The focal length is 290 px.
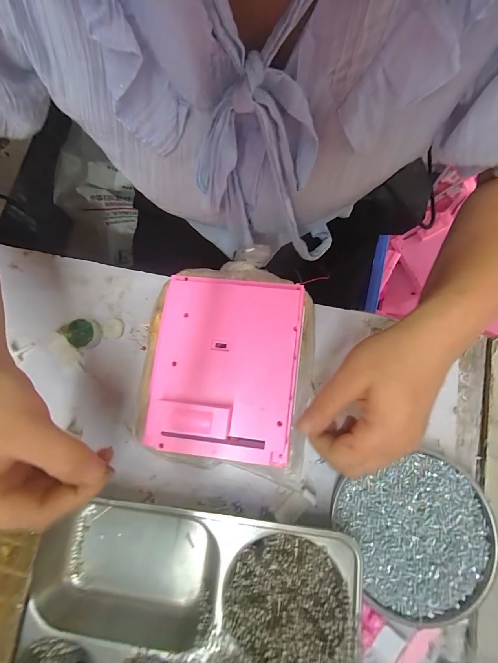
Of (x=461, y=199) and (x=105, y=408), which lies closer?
(x=105, y=408)

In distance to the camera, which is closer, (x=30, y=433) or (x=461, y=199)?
(x=30, y=433)

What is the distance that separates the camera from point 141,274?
0.344 m

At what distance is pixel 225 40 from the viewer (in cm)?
16.1

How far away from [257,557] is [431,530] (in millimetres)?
155

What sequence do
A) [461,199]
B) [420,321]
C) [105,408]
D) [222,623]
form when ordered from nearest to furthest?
1. [420,321]
2. [222,623]
3. [105,408]
4. [461,199]

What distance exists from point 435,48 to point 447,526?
35.3 centimetres

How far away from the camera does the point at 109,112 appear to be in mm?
198

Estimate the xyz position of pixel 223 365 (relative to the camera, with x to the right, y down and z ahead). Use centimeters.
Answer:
(-2.2, 2.9, 25.5)

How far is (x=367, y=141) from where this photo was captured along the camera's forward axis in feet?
0.710

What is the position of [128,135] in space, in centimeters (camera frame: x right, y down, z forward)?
(-8.8, -14.3, 21.5)

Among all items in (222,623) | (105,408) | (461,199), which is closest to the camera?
(222,623)

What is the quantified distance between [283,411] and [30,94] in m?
0.303

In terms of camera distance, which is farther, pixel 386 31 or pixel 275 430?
pixel 275 430

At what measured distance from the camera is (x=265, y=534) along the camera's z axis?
0.255 meters

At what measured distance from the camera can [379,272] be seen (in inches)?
23.22

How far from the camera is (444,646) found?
0.259 meters

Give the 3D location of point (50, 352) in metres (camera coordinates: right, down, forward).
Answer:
(-0.220, 0.024, 0.327)

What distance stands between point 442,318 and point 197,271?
0.731ft

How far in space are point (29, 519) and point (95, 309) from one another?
219mm

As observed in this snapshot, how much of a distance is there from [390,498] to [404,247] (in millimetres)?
598

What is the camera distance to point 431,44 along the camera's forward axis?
0.551ft

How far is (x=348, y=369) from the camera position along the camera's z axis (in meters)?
0.215
